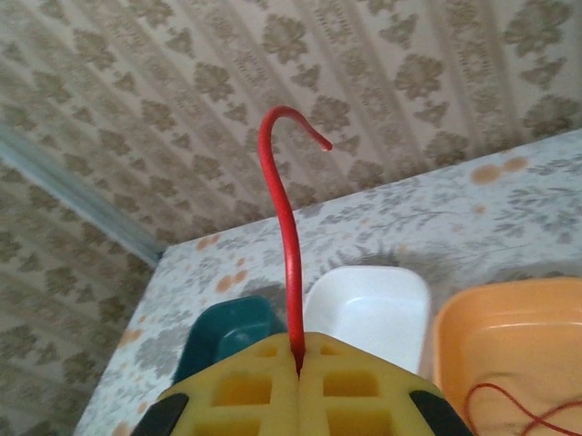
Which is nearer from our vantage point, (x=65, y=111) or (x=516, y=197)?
(x=516, y=197)

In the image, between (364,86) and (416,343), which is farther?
(364,86)

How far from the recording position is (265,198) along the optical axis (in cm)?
74.8

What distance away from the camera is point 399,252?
1.712 feet

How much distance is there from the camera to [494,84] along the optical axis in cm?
48.2

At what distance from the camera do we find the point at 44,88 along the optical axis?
0.639 metres

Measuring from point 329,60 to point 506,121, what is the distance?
0.904 ft

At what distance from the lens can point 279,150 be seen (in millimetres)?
643

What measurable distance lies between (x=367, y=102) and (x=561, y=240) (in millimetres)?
311

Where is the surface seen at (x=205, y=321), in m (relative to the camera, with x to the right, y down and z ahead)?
(-0.144, 0.169, 0.578)

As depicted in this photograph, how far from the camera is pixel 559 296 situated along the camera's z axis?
0.328 m

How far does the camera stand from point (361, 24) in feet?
1.502

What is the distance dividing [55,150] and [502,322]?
87.4 centimetres

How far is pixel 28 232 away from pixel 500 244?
2.910 ft

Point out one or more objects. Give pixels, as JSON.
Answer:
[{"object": "thin red cable", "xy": [284, 200]}]

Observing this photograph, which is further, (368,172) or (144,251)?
(144,251)

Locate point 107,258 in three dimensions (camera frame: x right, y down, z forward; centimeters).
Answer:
(-46.7, 10.2, 88.5)

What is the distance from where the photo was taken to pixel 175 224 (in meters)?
0.890
